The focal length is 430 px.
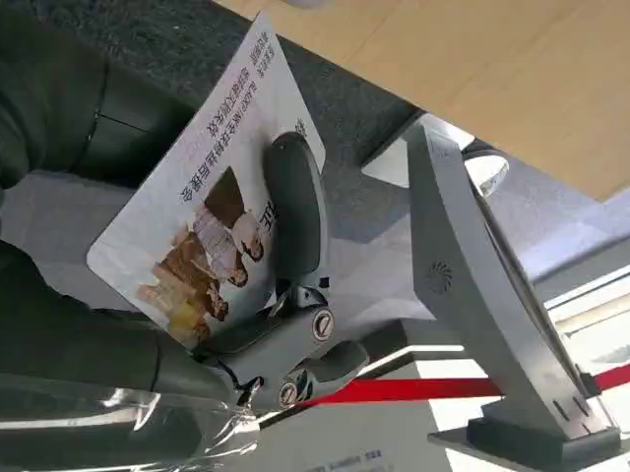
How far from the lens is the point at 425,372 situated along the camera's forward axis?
121.08 inches

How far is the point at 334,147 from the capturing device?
141.3 cm

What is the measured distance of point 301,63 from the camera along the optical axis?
1.109 metres

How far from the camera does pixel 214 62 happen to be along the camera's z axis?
3.660 ft
